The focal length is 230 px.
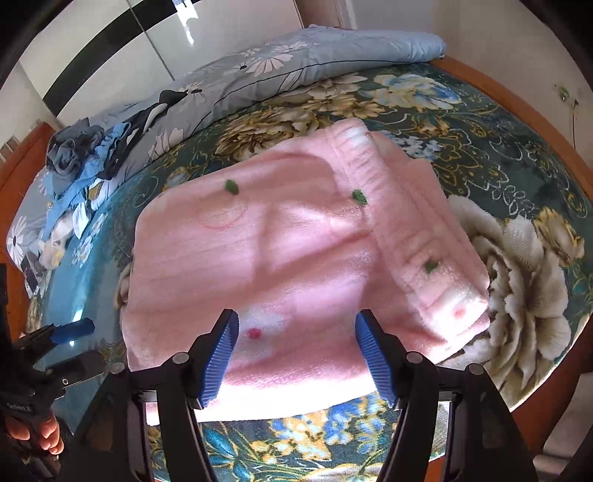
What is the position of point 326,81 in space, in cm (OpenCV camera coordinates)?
(7.1, -39.7, 40.8)

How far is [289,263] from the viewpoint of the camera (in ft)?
0.467

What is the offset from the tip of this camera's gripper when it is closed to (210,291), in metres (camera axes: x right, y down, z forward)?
(-0.058, -0.013, 0.013)

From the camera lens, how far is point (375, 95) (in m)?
0.328

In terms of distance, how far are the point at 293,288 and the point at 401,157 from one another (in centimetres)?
15.5

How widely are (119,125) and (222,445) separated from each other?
833 millimetres

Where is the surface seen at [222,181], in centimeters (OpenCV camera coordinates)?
(-6.2, -6.2, 17.7)

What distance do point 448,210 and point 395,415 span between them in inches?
6.23

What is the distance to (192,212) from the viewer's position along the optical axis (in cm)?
16.7

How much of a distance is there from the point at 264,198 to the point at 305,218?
3.6 centimetres

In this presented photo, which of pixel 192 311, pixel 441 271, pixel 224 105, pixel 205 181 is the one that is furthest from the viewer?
pixel 224 105

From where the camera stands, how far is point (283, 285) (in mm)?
137

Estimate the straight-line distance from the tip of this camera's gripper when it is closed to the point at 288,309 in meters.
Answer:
0.008

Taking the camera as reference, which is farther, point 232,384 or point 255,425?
point 255,425

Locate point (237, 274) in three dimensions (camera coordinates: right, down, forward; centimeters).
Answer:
(-3.8, 1.3, 14.5)

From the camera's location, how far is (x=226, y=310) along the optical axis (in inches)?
4.33

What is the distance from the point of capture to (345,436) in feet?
0.460

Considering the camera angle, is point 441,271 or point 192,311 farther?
point 192,311

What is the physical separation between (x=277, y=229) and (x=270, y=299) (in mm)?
47

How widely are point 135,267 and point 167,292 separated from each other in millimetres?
47

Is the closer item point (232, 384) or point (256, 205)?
point (232, 384)

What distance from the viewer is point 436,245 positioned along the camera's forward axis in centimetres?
10.5

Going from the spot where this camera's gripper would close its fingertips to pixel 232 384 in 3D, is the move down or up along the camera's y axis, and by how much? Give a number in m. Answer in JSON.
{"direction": "down", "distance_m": 0.038}

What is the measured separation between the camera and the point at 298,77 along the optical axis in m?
0.387

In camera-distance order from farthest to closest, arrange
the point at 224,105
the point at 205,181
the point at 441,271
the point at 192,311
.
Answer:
the point at 224,105, the point at 205,181, the point at 192,311, the point at 441,271

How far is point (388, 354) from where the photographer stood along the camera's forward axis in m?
0.078

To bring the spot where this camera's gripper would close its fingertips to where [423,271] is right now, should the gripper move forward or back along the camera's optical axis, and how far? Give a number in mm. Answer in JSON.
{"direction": "back", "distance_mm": 23}
